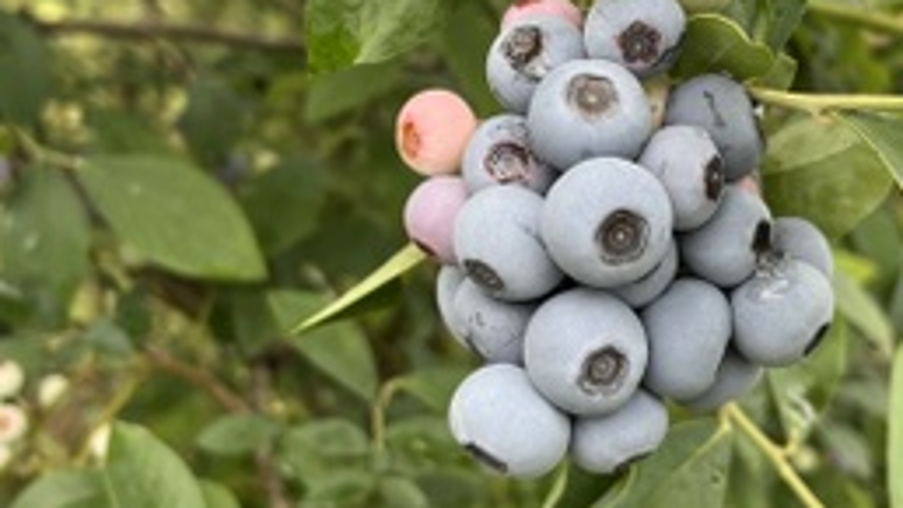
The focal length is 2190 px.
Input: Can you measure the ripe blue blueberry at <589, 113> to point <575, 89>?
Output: 4 millimeters
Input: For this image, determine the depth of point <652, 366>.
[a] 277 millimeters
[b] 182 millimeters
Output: a
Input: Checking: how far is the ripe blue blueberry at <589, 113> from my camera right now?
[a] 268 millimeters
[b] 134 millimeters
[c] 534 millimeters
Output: a
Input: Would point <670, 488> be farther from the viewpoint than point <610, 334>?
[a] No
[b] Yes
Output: b
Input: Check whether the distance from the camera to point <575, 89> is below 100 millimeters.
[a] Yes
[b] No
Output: b
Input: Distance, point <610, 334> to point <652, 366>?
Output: 12 millimeters
